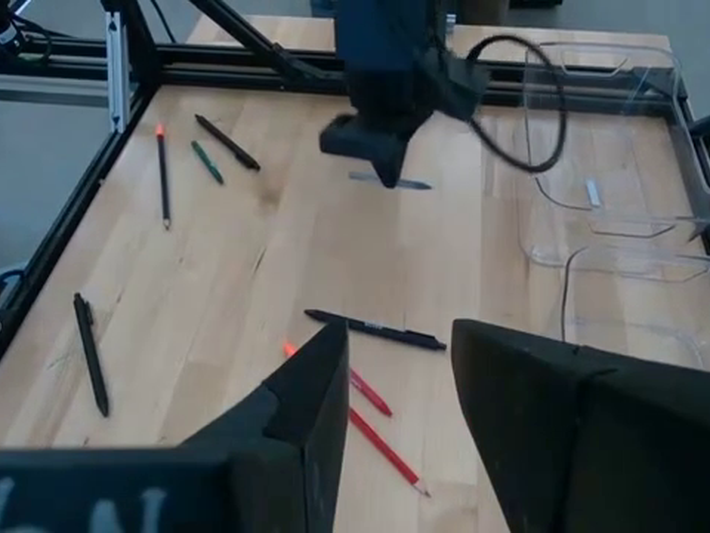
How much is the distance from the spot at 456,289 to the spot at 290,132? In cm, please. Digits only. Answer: 31
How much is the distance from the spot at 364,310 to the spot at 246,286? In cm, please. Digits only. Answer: 13
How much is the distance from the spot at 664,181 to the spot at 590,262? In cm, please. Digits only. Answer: 16
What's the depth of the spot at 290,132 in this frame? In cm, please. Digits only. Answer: 64
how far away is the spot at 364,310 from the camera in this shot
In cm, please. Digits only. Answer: 49
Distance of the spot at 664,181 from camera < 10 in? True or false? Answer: False.
